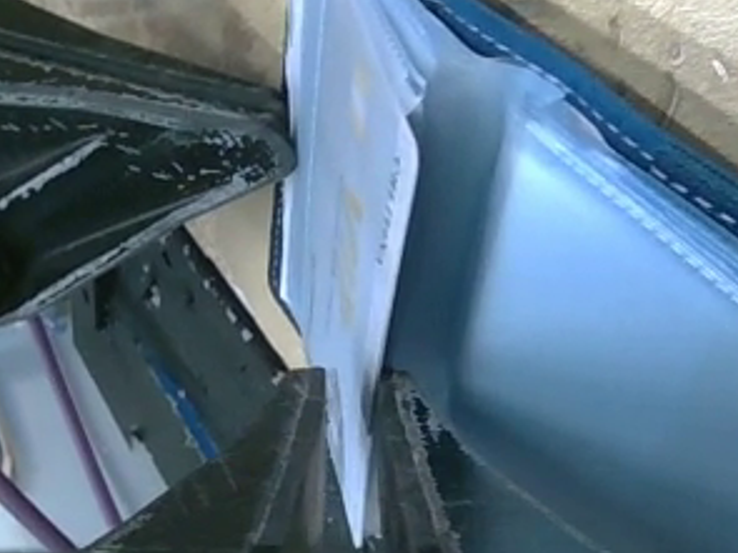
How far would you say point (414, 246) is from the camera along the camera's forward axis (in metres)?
0.14

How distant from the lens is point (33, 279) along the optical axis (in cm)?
21.0

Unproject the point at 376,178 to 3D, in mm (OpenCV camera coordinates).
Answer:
(1, -14, 141)

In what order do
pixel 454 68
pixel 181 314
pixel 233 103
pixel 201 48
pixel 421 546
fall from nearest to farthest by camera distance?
1. pixel 421 546
2. pixel 454 68
3. pixel 233 103
4. pixel 201 48
5. pixel 181 314

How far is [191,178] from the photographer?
19.5 cm

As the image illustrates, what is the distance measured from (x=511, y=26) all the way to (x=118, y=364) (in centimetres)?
26.4

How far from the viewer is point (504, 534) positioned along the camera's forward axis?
85 millimetres

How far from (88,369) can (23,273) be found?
0.20m

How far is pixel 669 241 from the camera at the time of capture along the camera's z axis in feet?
0.36

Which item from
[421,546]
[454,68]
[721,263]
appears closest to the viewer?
[421,546]

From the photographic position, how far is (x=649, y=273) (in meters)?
0.11

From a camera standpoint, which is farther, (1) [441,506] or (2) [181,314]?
(2) [181,314]

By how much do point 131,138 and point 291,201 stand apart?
34mm

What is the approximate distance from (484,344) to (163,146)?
8.3 cm

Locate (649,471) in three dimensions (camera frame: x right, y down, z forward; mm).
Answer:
(34, 23, 118)

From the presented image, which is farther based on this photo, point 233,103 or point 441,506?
point 233,103

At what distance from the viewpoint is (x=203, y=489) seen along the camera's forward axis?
9.7 cm

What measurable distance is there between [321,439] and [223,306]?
145 mm

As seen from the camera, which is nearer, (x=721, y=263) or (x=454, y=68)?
(x=721, y=263)

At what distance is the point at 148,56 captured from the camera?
192 mm

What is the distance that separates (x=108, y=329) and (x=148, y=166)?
0.608ft

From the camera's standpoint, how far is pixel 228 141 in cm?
18.8

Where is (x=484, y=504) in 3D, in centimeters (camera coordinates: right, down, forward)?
(1.1, 2.2, 9.3)
